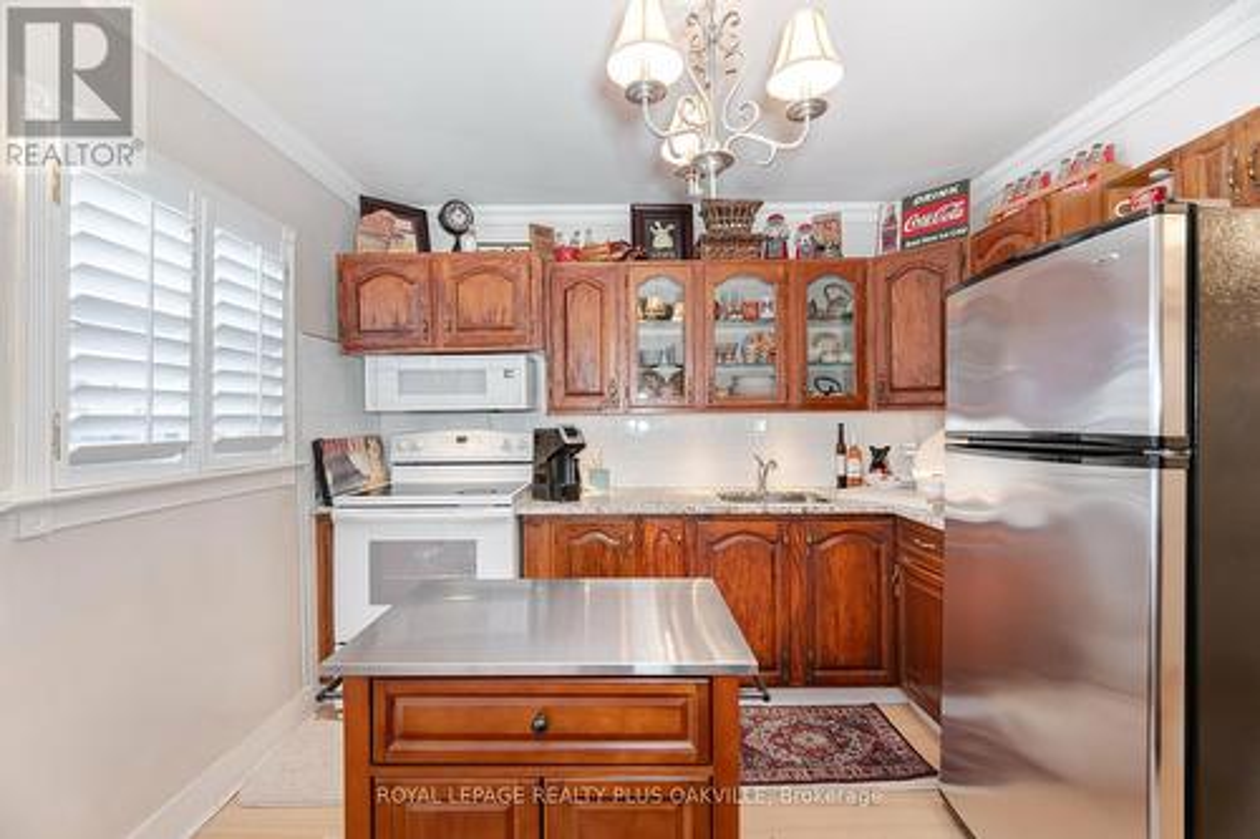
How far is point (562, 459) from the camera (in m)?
3.180
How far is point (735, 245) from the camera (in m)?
3.260
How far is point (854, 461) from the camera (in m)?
3.425
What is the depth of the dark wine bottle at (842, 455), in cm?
344.4
